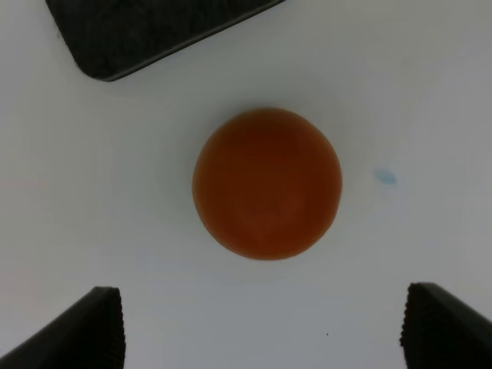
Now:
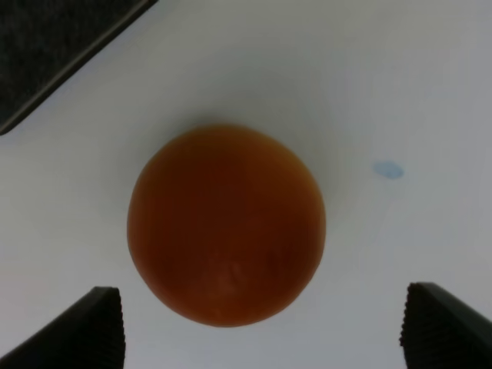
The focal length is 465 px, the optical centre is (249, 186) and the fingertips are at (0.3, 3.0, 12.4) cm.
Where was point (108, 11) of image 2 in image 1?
[226, 12]
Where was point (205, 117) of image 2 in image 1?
[259, 104]
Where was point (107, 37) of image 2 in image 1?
[217, 30]
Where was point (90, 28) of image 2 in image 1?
[210, 20]
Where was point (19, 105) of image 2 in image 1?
[142, 60]
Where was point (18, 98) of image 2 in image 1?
[143, 55]
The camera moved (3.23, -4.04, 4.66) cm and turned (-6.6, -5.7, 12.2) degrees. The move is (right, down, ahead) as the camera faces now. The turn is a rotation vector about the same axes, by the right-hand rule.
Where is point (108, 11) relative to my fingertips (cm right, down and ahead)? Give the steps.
In image 1: (226, 12)
Lens distortion: small
Without the rotation = (226, 12) rotated by (6.6, 5.7, -12.2) degrees = (228, -46)
Shift in x = 228 - 108 = 120 px
Pixels from centre = 228 - 249 = -21 px
Depth = (focal length × move right - pixels from centre × move ahead) / shift = (465 × 3.23 - (-21) × 4.66) / 120 = (1501.95 - (-97.86)) / 120 = 1599.81 / 120 = 13.3 cm
Right of the camera = (x - centre x) × depth / focal length = (108 - 249) × 13.3 / 465 = -4.0 cm
Down from the camera = (y - centre y) × depth / focal length = (11 - 186) × 13.3 / 465 = -5.0 cm
Offset = (right, down, depth) - fingertips = (-4.0, -5.0, 13.3) - (0.3, 3.0, 12.4) = (-4.3, -8.0, 0.9) cm
Would closing now pinch that exact spot? no
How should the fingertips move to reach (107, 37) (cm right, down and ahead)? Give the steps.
In image 1: (217, 30)
Lens distortion: small
Without the rotation = (217, 30) rotated by (6.6, 5.7, -12.2) degrees = (223, -25)
Shift in x = 223 - 107 = 116 px
Pixels from centre = 223 - 249 = -26 px
Depth = (focal length × move right - pixels from centre × move ahead) / shift = (465 × 3.23 - (-26) × 4.66) / 116 = (1501.95 - (-121.16)) / 116 = 1623.11 / 116 = 14.0 cm
Right of the camera = (x - centre x) × depth / focal length = (107 - 249) × 14.0 / 465 = -4.3 cm
Down from the camera = (y - centre y) × depth / focal length = (37 - 186) × 14.0 / 465 = -4.5 cm
Offset = (right, down, depth) - fingertips = (-4.3, -4.5, 14.0) - (0.3, 3.0, 12.4) = (-4.6, -7.5, 1.6) cm
Would closing now pinch that exact spot? no
